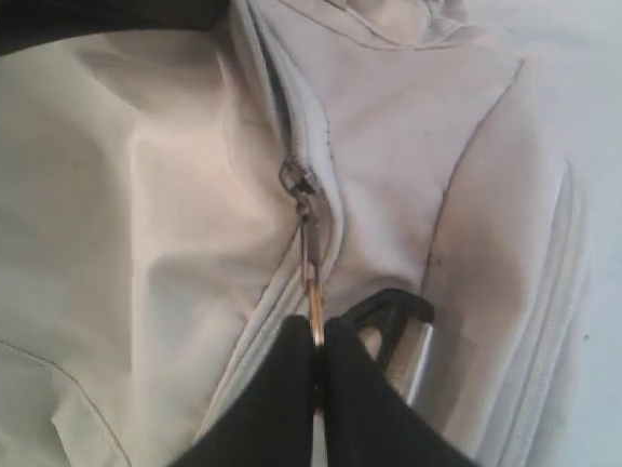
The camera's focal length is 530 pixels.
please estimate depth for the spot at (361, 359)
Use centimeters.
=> roughly 9.6 cm
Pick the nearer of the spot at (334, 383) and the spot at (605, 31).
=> the spot at (334, 383)
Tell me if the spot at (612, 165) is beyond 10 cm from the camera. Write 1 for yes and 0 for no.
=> 1
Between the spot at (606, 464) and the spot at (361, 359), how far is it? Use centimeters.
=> roughly 28.6 cm
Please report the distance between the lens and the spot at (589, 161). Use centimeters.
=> roughly 32.5 cm
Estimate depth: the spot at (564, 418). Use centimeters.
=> roughly 30.9 cm
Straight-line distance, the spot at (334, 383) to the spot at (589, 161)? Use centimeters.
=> roughly 29.3 cm
